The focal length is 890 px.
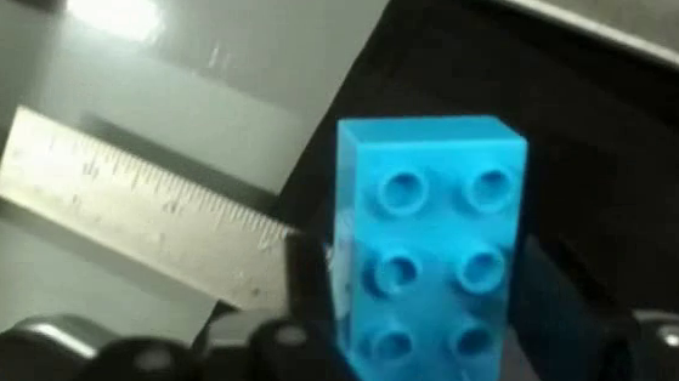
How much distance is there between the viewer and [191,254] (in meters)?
0.254

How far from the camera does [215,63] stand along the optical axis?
0.833ft

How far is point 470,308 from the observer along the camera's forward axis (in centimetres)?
16.9

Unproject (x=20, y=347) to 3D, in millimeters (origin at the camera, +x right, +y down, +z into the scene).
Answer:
(-96, 47, 259)

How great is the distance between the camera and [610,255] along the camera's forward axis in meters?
0.238

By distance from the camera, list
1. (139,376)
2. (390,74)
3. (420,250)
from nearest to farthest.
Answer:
(139,376)
(420,250)
(390,74)

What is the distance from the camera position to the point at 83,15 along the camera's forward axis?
25.9 centimetres

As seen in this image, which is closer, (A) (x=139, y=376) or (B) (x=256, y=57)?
(A) (x=139, y=376)

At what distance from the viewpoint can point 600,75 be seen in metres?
0.232

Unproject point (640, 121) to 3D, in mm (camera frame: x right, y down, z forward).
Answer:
(76, -17, 233)

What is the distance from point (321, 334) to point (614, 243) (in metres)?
0.133

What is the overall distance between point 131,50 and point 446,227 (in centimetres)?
13.2

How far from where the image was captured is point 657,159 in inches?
9.18

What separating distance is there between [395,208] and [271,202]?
0.334 feet

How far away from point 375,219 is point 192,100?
111 mm

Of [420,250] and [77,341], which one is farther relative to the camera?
[77,341]

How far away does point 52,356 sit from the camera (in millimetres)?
258

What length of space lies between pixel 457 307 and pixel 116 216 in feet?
0.408

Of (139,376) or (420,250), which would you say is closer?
(139,376)

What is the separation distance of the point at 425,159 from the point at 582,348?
0.141ft

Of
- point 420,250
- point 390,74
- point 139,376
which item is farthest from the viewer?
point 390,74

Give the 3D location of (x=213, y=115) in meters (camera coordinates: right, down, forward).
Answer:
(-0.037, -0.021, 0.256)

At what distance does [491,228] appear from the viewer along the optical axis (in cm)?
16.6
